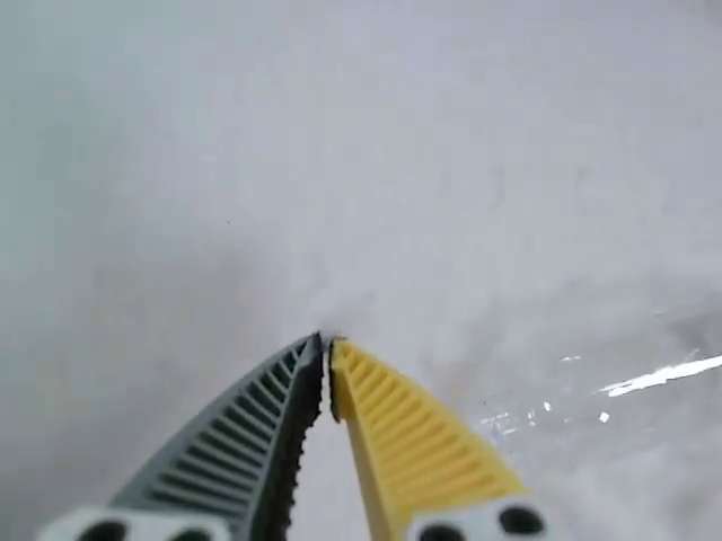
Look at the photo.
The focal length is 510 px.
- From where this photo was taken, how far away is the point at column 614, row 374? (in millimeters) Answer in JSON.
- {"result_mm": 206}
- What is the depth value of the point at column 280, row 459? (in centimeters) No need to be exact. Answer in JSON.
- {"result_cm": 9}
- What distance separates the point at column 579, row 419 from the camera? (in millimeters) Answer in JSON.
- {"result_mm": 197}
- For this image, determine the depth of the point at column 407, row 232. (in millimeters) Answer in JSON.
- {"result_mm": 214}
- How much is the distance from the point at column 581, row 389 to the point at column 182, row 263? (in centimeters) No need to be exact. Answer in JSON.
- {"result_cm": 16}
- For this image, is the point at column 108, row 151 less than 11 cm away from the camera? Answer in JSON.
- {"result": false}
